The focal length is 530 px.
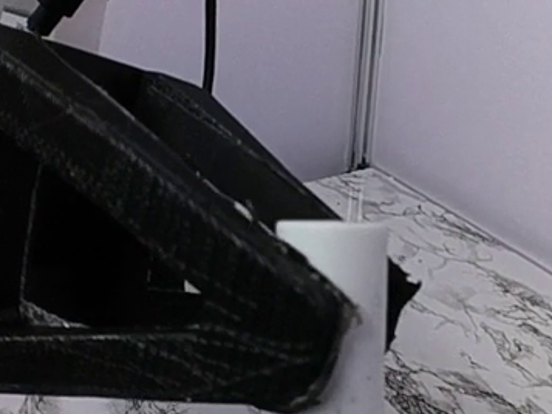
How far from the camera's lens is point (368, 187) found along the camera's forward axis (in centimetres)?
84.6

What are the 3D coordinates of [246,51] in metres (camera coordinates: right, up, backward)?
(-0.047, 0.239, -0.802)

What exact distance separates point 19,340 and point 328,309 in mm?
49

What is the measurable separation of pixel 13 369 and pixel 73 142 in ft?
0.123

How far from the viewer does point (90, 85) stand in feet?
0.259

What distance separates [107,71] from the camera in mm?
113

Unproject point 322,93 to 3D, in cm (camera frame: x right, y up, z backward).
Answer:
(7.9, 19.6, -90.6)

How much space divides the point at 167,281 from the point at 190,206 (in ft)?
0.192

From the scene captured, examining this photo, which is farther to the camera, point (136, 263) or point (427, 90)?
point (427, 90)

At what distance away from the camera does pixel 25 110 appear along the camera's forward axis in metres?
0.072

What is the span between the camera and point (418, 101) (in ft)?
2.722

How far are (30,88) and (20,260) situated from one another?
1.32 inches

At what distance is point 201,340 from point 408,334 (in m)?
0.497

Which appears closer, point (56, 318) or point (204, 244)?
point (204, 244)

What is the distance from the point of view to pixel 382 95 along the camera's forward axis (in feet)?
2.973

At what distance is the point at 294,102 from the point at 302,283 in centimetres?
84.3

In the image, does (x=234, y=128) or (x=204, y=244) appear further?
(x=234, y=128)

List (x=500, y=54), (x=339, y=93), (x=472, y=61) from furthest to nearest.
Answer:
(x=339, y=93)
(x=472, y=61)
(x=500, y=54)

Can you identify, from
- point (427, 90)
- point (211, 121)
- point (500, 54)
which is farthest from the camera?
point (427, 90)

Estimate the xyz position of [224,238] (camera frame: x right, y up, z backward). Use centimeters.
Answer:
(-0.6, -0.4, -6.5)

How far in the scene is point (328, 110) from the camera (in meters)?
0.928

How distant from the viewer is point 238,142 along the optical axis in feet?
0.351

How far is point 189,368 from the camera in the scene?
0.068 metres
